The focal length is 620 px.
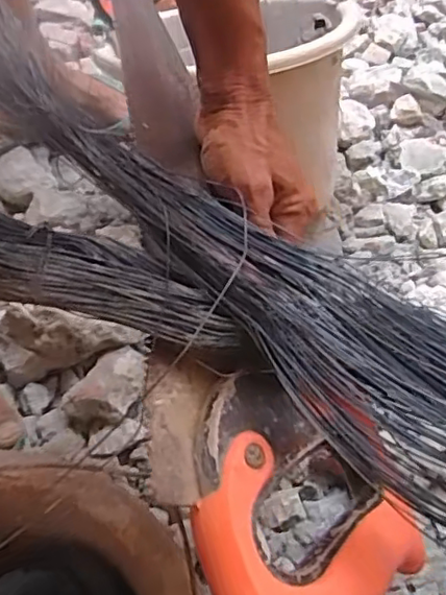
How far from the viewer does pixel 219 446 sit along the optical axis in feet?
0.867

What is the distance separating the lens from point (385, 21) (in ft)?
3.126

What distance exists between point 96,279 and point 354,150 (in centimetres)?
61.3

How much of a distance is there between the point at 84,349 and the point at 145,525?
279 millimetres

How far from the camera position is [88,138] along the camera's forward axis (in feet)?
1.113

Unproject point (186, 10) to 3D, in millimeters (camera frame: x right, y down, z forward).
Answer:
(-22, -169, 356)

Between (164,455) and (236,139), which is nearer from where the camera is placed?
(164,455)

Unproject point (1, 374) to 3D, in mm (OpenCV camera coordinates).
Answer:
(-205, 69, 617)

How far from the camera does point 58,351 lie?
59.7cm

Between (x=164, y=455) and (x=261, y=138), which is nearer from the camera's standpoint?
(x=164, y=455)

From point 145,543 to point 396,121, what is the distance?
0.661m

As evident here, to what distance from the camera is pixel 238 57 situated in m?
0.344

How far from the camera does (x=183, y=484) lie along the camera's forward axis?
258 mm

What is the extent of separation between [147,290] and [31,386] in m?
0.378

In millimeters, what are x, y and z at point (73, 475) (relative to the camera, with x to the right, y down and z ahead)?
(-82, 98, 370)

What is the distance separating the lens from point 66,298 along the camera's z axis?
0.870ft

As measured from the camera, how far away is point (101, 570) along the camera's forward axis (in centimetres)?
39.1

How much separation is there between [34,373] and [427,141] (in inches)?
22.57

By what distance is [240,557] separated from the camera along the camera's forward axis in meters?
0.241

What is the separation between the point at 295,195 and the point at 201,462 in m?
0.164
